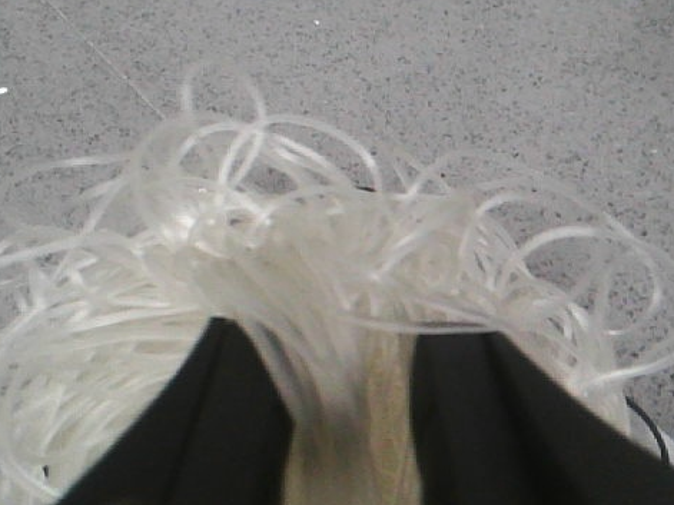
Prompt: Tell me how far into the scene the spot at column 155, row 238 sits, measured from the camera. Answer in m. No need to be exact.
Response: 0.18m

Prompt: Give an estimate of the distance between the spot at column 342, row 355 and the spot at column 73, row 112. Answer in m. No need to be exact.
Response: 0.25m

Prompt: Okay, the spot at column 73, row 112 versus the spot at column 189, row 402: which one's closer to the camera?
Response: the spot at column 189, row 402

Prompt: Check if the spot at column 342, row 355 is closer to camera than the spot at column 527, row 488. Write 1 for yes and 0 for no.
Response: 0

